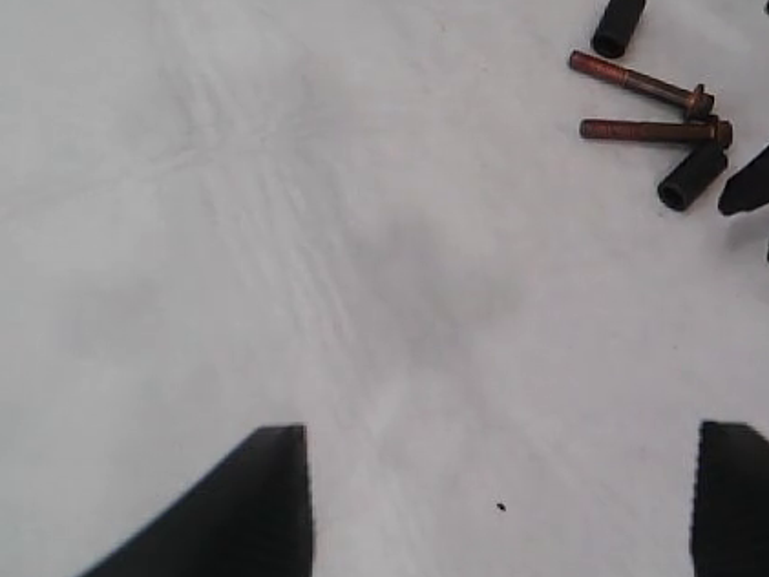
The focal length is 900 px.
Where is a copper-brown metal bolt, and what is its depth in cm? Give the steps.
Pixel: (696, 103)
Edges: (571, 67), (713, 106)
Apparent span = √((713 - 571)² + (106 - 67)²) = 147 px
Physical span ≈ 7.1 cm
Depth = focal length × physical span / apparent span = 900 × 7.1 / 147 = 43.5 cm
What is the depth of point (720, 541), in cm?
10.8
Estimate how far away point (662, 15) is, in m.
0.461
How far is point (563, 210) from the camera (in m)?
0.413
